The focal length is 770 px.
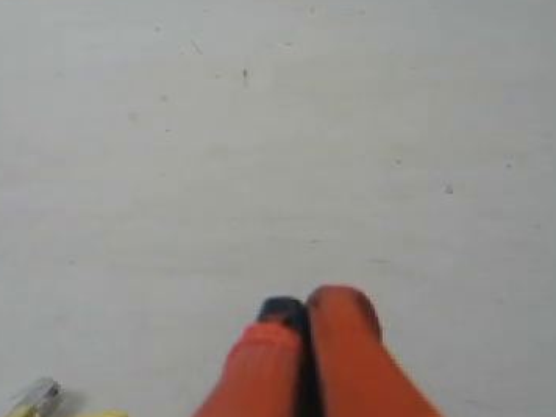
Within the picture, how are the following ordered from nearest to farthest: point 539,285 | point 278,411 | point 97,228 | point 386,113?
point 278,411 < point 539,285 < point 97,228 < point 386,113

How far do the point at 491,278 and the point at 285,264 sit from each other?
9.9cm

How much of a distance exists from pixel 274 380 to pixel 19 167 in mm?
412

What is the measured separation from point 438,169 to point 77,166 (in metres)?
0.213

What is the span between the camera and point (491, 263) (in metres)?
0.369

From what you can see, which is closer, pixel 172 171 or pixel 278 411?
pixel 278 411

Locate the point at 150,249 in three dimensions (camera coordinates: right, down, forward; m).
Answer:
(-0.065, 0.021, 0.401)

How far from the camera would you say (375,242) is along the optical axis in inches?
15.25

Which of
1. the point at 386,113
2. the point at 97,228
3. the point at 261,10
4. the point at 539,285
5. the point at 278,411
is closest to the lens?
the point at 278,411

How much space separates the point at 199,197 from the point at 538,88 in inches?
8.88

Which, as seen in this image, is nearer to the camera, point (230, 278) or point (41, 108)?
point (230, 278)

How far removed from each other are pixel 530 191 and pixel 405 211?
67 mm

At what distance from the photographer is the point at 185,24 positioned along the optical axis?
601 millimetres

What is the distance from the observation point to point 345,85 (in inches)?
19.87

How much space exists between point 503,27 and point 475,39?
0.027m

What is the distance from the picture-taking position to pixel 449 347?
335 mm

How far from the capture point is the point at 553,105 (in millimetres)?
463

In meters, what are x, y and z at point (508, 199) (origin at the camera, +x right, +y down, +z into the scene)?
(0.121, -0.005, 0.402)

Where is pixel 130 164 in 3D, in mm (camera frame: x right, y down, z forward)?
(-88, -26, 460)

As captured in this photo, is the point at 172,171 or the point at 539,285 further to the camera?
the point at 172,171

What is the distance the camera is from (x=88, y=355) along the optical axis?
0.351 metres

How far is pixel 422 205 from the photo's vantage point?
405 millimetres

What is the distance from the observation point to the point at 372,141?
45.4 cm
